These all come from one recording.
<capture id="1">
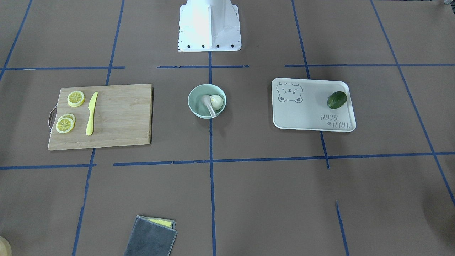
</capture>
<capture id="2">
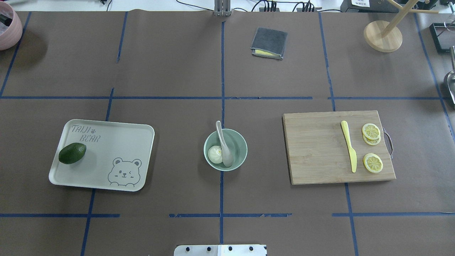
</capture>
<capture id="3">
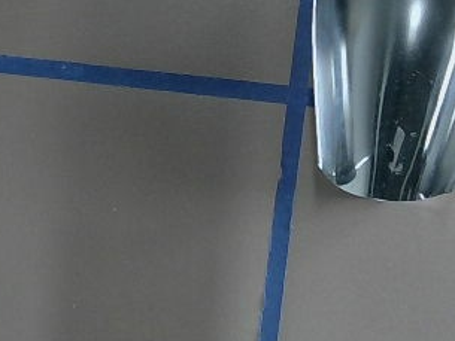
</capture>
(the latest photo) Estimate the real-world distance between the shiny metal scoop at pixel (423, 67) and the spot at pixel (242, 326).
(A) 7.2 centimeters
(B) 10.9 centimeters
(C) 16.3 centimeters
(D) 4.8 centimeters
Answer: C
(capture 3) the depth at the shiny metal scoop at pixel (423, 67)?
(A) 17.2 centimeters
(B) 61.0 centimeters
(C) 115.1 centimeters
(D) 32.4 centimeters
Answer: D
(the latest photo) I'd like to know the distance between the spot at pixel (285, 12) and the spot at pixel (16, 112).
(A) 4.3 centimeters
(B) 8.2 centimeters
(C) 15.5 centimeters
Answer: C
